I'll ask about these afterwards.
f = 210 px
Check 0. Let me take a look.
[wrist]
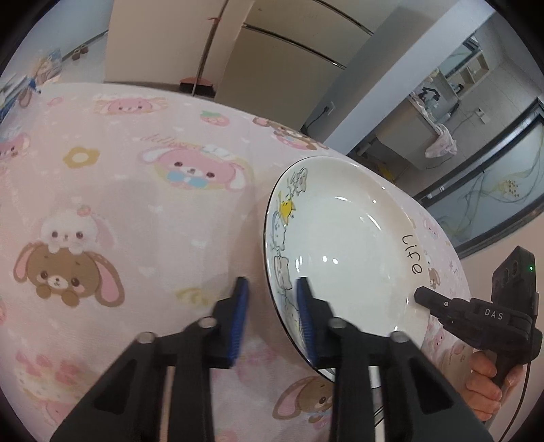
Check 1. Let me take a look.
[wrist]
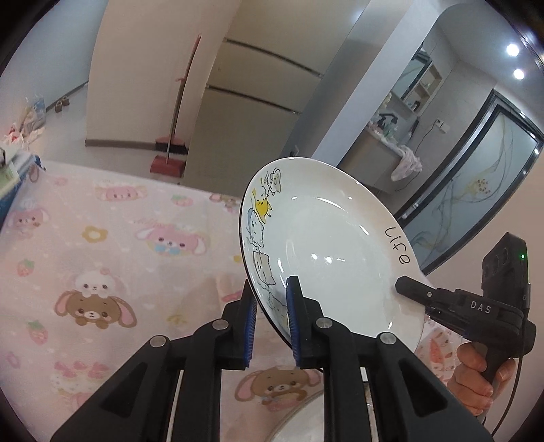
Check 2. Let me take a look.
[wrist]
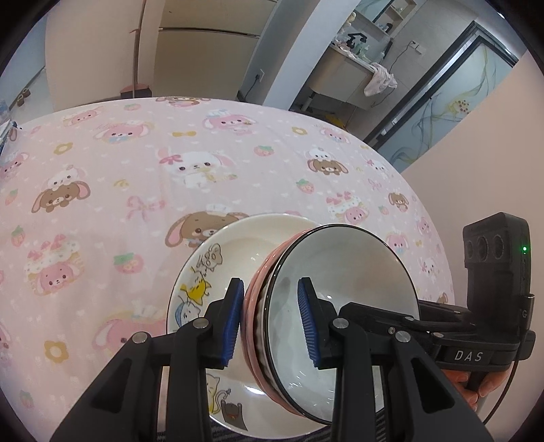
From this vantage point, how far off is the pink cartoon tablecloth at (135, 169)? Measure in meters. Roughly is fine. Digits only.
0.21
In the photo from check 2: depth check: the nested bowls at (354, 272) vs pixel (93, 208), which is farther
pixel (93, 208)
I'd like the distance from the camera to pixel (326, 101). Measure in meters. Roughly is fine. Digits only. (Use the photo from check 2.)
1.92
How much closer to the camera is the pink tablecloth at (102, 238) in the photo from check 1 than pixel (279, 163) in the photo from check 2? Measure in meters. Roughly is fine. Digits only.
0.11
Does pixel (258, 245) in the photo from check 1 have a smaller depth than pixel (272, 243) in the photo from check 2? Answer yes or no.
Yes
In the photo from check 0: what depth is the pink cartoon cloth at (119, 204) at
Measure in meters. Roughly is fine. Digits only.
0.11
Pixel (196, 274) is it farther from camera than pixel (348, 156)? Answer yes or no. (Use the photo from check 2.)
No
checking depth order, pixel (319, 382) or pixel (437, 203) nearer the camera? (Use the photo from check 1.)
pixel (319, 382)
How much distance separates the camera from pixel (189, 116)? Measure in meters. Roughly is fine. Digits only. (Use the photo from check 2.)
0.28
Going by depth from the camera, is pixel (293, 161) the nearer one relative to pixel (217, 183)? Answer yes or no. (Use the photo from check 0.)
No
